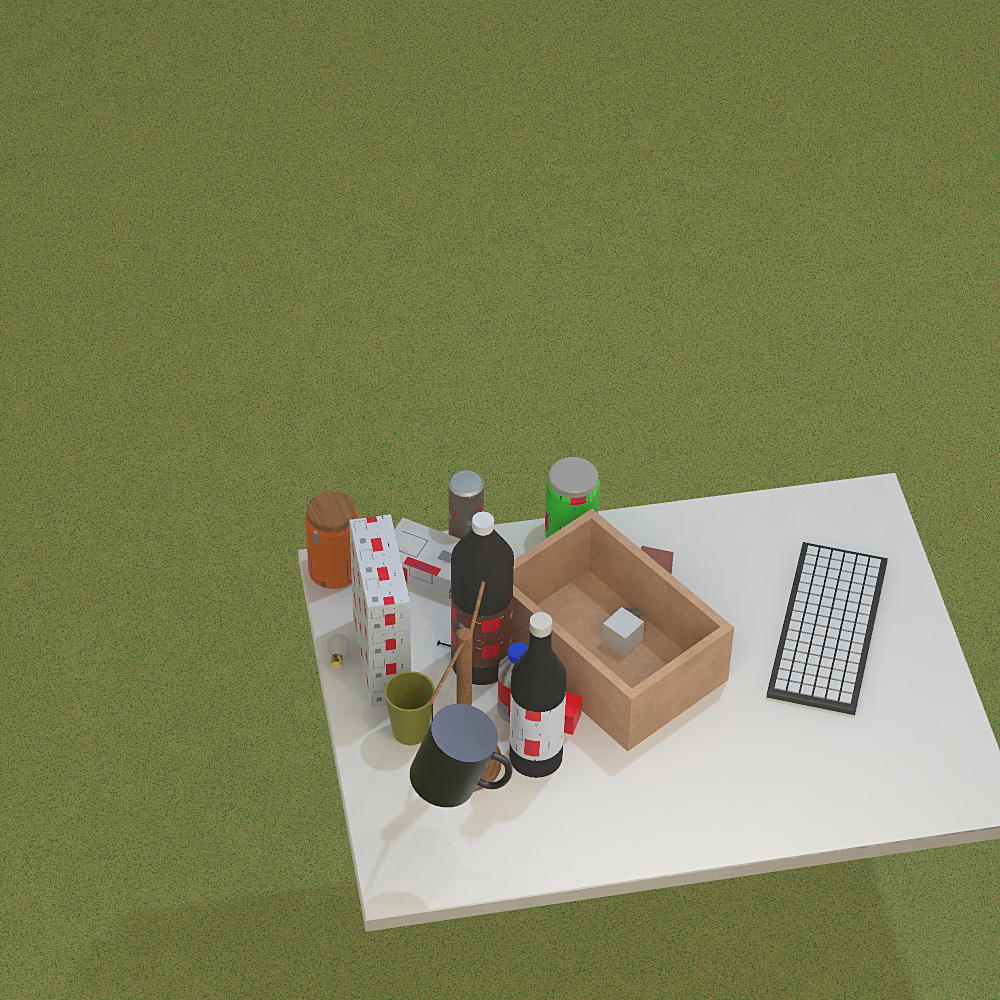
how far away is the can at (464, 501) from the camera in this shot
Report lengths in feet.
Answer: about 13.8 feet
Work out how far the can at (464, 501) is from the jar at (330, 539). Report lengths in feet.
Answer: about 0.7 feet
Which is closer: the jar at (330, 539), the surface at (219, 807)?
Answer: the jar at (330, 539)
For this image, determine the depth of the box at (379, 603). Report lengths in feet.
Answer: about 12.9 feet
